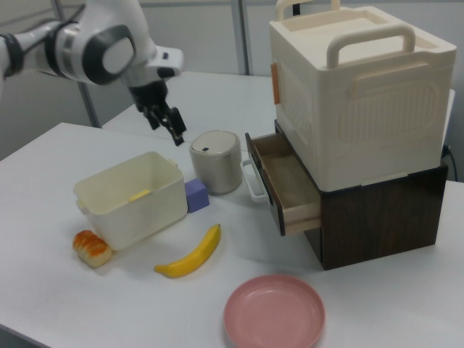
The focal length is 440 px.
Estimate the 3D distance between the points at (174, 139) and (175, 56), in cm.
18.5
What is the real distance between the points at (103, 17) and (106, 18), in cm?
0.6
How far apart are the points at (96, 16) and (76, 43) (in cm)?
5.7
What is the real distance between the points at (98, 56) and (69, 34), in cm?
6.7
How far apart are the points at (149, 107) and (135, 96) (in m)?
0.063
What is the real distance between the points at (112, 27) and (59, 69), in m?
0.120
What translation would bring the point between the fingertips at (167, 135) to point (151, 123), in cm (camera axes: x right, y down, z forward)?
-3.9, -2.7, 0.8
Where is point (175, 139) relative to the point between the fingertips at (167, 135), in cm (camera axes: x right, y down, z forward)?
2.4, 1.4, -4.6
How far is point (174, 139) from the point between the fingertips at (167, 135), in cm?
5.5
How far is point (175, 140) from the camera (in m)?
0.957
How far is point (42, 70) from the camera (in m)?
0.778
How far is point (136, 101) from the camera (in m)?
0.897
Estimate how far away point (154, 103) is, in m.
0.891
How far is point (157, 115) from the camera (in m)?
0.923
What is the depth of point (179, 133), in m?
0.921
